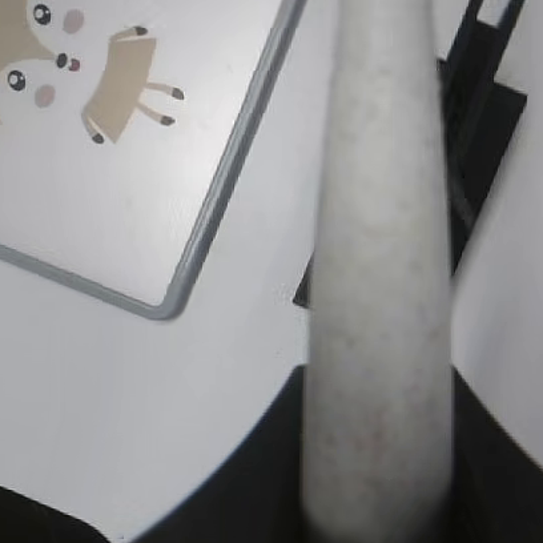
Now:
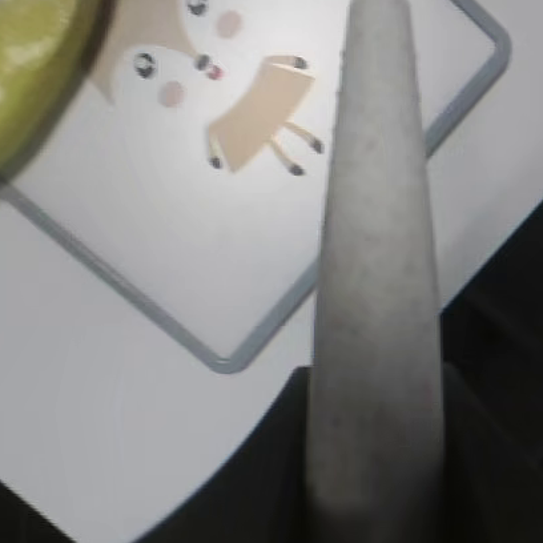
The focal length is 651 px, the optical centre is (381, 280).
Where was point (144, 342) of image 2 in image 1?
[92, 316]
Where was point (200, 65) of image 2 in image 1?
[60, 64]
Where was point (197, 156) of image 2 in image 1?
[80, 138]
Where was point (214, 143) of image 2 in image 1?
[91, 122]
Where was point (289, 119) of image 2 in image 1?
[147, 79]
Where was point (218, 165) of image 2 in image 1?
[100, 140]
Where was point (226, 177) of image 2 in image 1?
[109, 147]
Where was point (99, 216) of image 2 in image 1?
[18, 218]
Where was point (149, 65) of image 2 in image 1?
[20, 79]
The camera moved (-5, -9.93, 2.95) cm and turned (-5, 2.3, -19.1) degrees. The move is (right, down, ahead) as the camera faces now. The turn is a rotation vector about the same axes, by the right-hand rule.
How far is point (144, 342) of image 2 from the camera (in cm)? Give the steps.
Match in image 1: (92, 316)
Lens distortion: small
Corrected for the turn = (92, 316) rotated by (5, -2.3, 19.1) degrees = (73, 157)
Disparity in y = 157 - 342 = -185 px
Pixels from centre = 157 - 280 = -123 px
Depth = (focal length × move down - pixels from centre × move ahead) / disparity = (651 × (-9.93) - (-123) × 2.95) / (-185) = (-6464.43 - (-362.85)) / (-185) = -6101.58 / (-185) = 33.0 cm
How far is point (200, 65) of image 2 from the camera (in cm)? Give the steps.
Match in image 1: (60, 64)
Lens distortion: small
Corrected for the turn = (60, 64) rotated by (5, -2.3, 19.1) degrees = (118, -110)
Disparity in y = -110 - 65 = -175 px
Pixels from centre = -110 - 280 = -390 px
Depth = (focal length × move down - pixels from centre × move ahead) / disparity = (651 × (-9.93) - (-390) × 2.95) / (-175) = (-6464.43 - (-1150.5)) / (-175) = -5313.93 / (-175) = 30.4 cm
